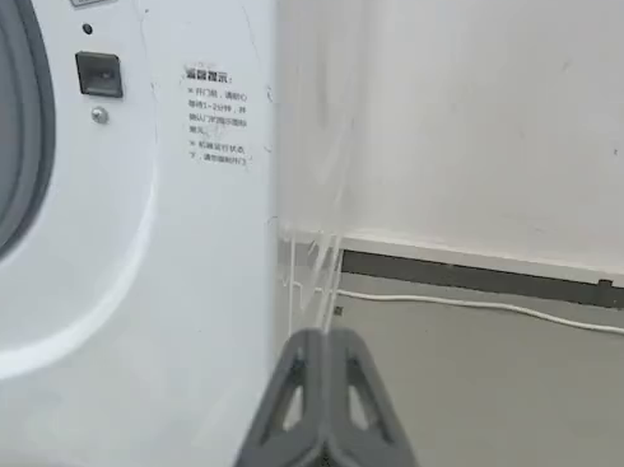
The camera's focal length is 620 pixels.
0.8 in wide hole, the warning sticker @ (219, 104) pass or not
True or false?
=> False
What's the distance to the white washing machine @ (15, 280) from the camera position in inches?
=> 16.9 in
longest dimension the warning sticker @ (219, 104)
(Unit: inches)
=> 1.8 in
